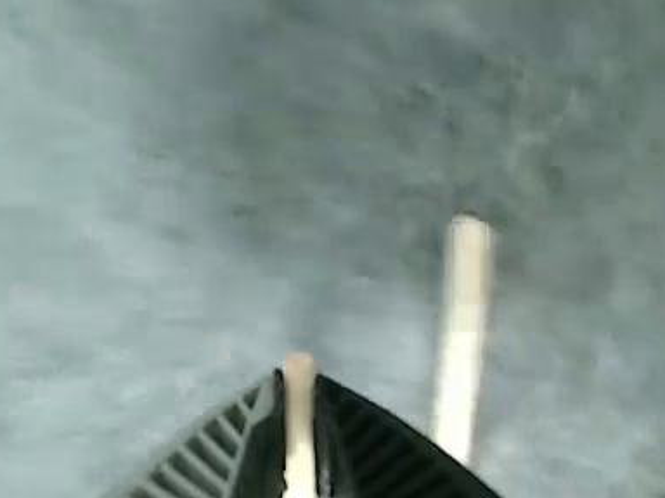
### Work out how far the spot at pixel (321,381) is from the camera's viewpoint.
about 5.0 in

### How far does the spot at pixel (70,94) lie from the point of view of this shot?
about 5.0 in

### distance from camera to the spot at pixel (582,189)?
about 4.9 in

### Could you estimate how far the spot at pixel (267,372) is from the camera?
about 5.4 in

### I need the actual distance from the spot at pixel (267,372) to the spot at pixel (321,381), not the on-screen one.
about 0.6 in

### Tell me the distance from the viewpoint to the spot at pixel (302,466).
about 5.1 in

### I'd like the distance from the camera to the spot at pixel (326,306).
about 5.2 in

